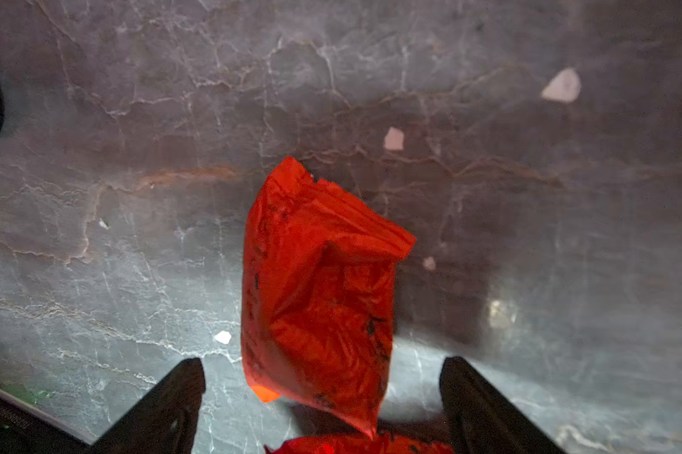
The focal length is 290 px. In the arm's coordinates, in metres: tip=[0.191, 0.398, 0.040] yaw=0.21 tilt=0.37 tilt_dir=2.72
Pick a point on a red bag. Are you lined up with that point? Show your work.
Red bag: at (316, 294)
Spot straight below the gripper: (319, 378)
Offset right in the picture ~ -0.003 m
Offset up in the picture ~ 0.026 m
Picture right, in the arm's axes = (cos(yaw), sin(yaw)) = (cos(0.21), sin(0.21)) = (0.978, 0.208)
Picture up, in the arm's axes = (-sin(yaw), cos(yaw)) = (-0.208, 0.978)
Move = offset right * picture right + offset up * picture up = -0.003 * (0.978, 0.208) + 0.026 * (-0.208, 0.978) = (-0.008, 0.025) m
Target = tip + move = (0.191, 0.398) + (-0.008, 0.025) = (0.183, 0.423) m
Length of the move = sqrt((-0.008)**2 + 0.025**2) = 0.026 m
Lined up (within 0.02 m)? 0.026 >= 0.02, so no
